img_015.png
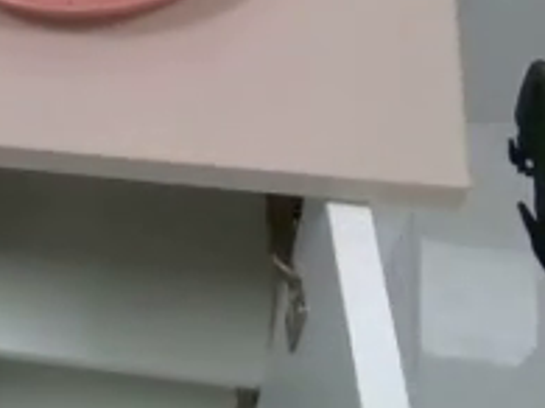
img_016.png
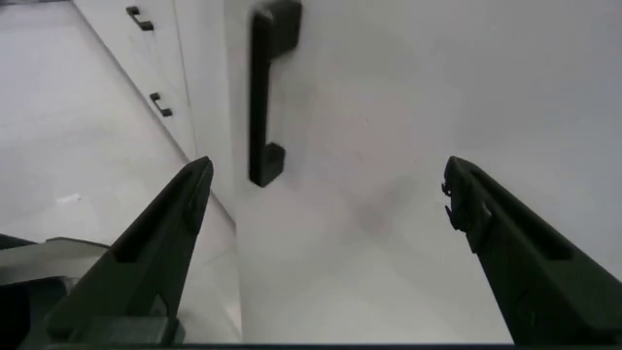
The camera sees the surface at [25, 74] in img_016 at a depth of 121.3 centimeters.
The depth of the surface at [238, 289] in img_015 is 70.5 centimeters.
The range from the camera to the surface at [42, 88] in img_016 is 115.9 centimeters.
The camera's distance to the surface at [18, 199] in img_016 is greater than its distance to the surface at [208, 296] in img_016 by 14.6 centimeters.
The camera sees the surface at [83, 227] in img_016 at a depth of 80.8 centimeters.
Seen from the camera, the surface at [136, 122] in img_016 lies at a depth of 106.1 centimeters.
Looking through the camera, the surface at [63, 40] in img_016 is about 137.4 centimeters away.
